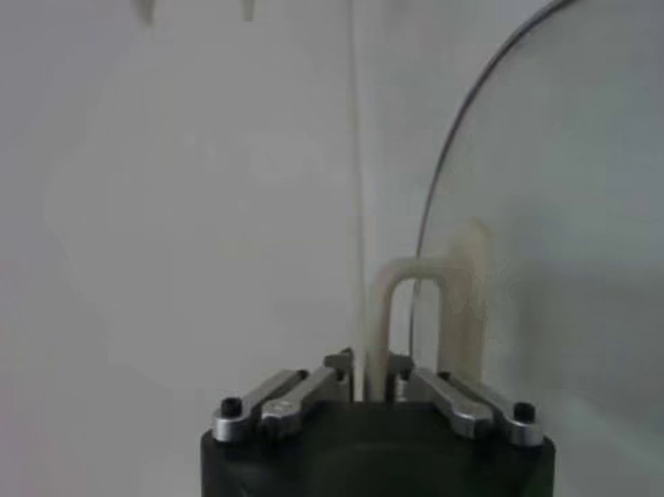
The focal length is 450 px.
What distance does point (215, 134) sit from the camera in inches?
20.77

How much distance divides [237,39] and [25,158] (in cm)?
27.4

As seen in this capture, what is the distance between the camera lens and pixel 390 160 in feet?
1.429

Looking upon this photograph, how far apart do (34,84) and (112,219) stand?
0.169 metres

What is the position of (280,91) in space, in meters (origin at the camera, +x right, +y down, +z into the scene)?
(-0.061, -0.188, 0.533)

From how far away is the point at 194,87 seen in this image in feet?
1.711

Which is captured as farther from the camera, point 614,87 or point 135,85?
point 135,85

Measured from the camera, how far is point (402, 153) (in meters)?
0.400

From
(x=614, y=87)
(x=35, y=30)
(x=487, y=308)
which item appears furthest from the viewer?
(x=35, y=30)

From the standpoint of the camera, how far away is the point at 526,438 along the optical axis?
14.5 cm

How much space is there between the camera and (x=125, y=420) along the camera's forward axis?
21.08 inches

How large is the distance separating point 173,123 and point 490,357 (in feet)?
1.410

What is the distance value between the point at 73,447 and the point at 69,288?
190mm

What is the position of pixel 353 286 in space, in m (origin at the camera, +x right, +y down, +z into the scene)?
(0.028, 0.048, 0.558)

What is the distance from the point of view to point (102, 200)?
518 mm

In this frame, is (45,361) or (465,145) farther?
(45,361)

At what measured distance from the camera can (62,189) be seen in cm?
51.3

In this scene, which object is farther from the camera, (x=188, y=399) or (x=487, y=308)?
(x=188, y=399)

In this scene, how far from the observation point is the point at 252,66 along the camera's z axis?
52.8 cm

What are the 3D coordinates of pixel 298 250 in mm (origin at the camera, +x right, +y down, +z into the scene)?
(-41, 2, 548)

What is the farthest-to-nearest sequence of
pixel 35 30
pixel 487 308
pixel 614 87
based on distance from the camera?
pixel 35 30
pixel 487 308
pixel 614 87

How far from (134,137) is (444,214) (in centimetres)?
37.9

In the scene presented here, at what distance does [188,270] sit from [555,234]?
42.9cm
